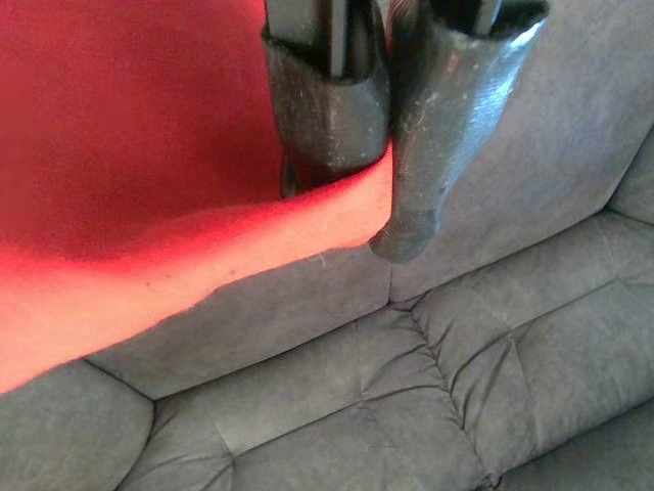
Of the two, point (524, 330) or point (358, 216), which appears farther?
point (524, 330)

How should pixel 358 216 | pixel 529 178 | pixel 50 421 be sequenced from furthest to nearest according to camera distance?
pixel 529 178 → pixel 50 421 → pixel 358 216

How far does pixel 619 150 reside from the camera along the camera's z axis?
655mm

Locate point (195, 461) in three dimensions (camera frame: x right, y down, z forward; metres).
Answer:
(-0.221, 0.348, 0.656)

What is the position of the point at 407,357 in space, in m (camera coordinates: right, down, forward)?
(0.141, 0.196, 0.733)

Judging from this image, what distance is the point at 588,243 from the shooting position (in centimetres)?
76.7

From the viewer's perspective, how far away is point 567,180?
2.126ft

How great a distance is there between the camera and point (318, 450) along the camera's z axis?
26.05 inches

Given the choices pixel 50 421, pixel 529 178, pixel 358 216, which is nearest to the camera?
pixel 358 216

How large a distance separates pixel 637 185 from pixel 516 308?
328 mm

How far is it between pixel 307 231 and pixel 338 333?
68.8 centimetres

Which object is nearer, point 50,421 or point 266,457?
point 50,421

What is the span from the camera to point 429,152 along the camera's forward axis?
60mm

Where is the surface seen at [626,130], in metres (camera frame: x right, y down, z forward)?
(0.461, -0.186, 0.616)

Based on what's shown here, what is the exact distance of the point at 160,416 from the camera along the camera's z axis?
26.97 inches

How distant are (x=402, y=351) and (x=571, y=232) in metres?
0.409

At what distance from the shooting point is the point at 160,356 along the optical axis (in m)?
0.594

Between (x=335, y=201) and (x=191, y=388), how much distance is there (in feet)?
2.383

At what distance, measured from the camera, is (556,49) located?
1.519 ft

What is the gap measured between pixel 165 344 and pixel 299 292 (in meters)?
0.206

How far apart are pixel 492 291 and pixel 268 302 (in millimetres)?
423

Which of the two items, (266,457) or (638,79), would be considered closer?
(638,79)

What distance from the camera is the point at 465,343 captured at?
73.5 centimetres
